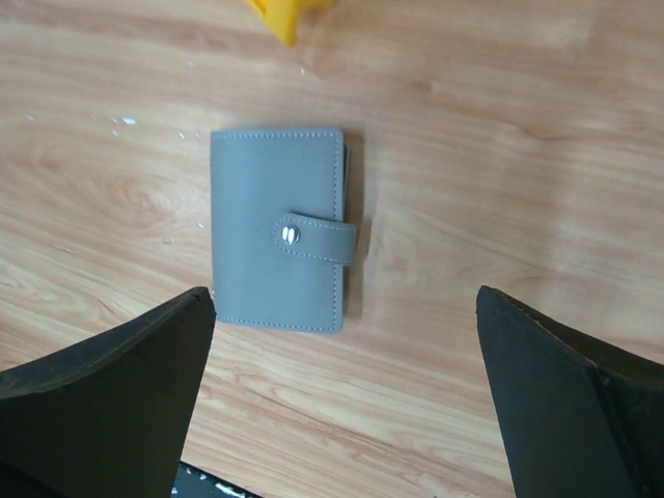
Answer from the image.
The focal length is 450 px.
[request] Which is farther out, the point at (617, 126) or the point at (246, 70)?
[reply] point at (246, 70)
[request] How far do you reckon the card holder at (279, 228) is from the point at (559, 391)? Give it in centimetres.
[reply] 16.0
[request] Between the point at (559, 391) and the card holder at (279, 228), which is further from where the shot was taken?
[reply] card holder at (279, 228)
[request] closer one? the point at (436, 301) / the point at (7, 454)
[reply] point at (7, 454)
